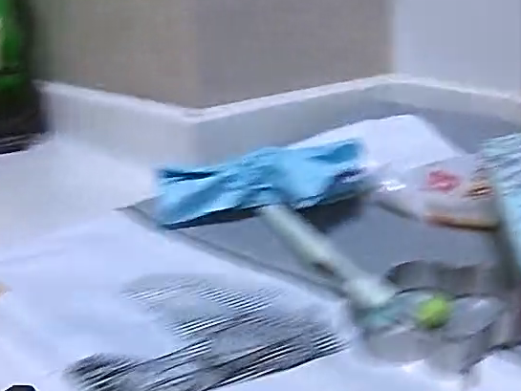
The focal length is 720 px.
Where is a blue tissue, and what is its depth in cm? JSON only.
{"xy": [322, 172], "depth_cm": 44.3}
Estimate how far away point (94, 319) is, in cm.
32.2
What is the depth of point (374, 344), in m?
0.31
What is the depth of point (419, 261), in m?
0.37
